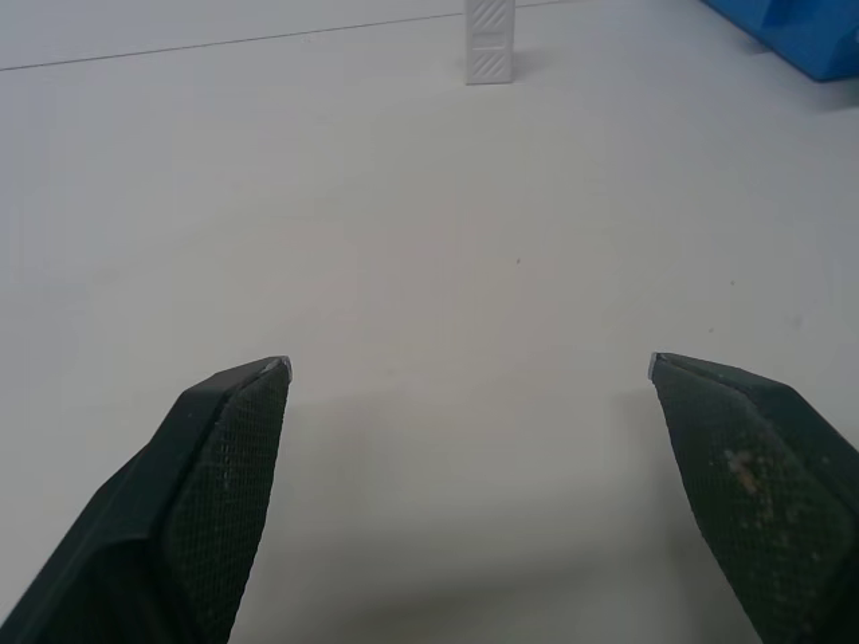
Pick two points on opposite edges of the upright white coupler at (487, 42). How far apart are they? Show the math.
True size ≈ 1.9 cm
Edges: (466, 42), (513, 42)
Apparent size = 513 − 466 = 47 px
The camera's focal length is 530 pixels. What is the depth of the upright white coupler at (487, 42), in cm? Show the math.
Distance from the camera = focal length × true size / apparent size = 530 × 1.9 / 47 = 21.4 cm
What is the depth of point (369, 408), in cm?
11.8
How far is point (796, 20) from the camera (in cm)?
21.1
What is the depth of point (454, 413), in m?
0.117
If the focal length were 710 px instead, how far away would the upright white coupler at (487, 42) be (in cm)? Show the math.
Distance from the camera = focal length × true size / apparent size = 710 × 1.9 / 47 = 28.7 cm
